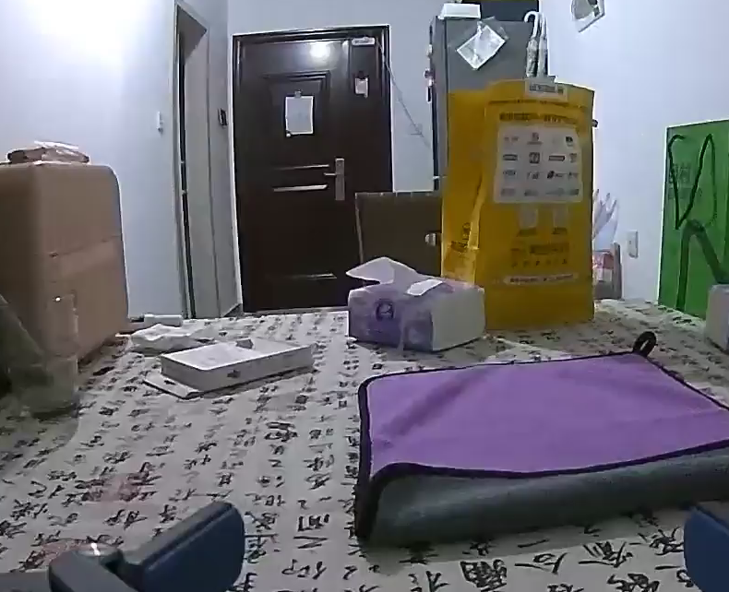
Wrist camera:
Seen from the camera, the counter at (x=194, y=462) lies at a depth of forty-seven centimetres.
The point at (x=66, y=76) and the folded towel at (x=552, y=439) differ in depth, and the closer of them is the folded towel at (x=552, y=439).
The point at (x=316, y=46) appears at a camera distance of five hundred seven centimetres.
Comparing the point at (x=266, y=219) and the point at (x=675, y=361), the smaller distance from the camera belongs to the point at (x=675, y=361).
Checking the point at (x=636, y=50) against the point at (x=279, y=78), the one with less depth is the point at (x=636, y=50).
